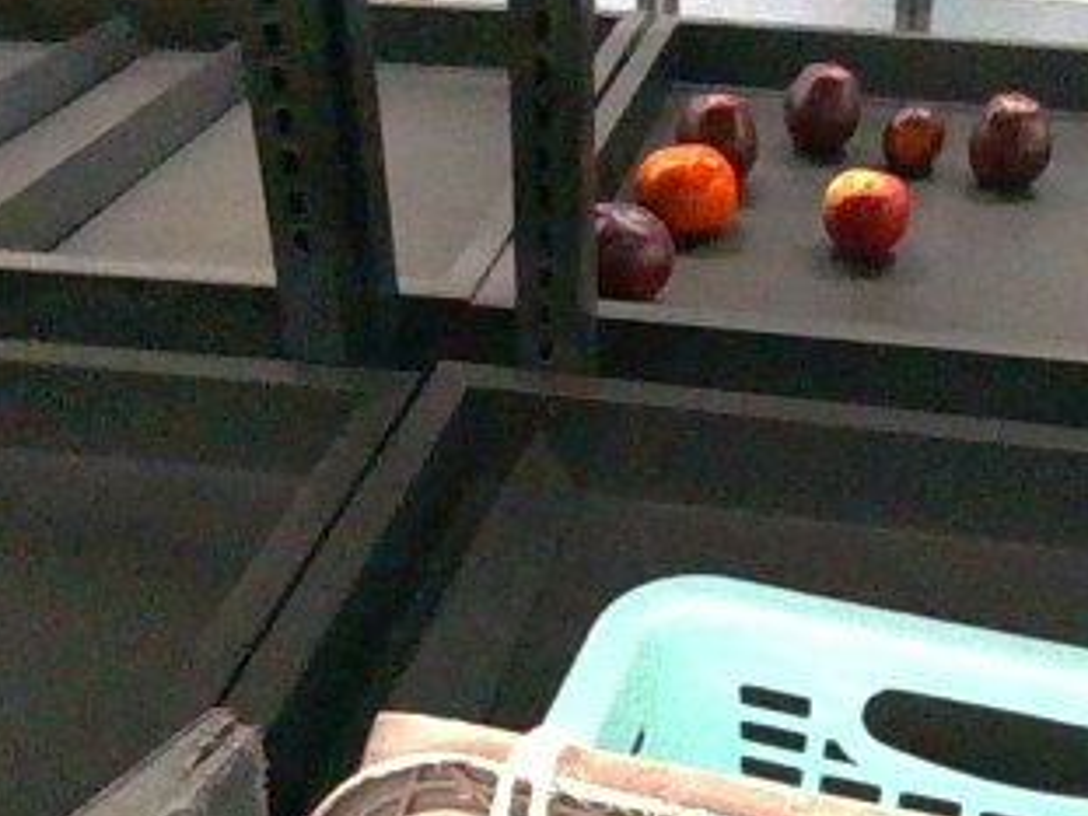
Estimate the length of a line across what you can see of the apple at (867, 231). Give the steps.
Real span: about 8.6 cm
Opposite edges: (867, 169), (867, 267)
Span in the image = 267 - 169 = 98 px
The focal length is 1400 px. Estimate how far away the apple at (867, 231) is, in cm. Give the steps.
Distance from the camera = focal length * real span / span in the image = 1400 * 8.6 / 98 = 122.9 cm
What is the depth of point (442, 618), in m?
0.722
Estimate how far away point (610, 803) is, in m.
0.268
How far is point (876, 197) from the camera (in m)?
1.219
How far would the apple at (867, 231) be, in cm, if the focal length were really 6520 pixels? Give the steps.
Distance from the camera = focal length * real span / span in the image = 6520 * 8.6 / 98 = 572.2 cm
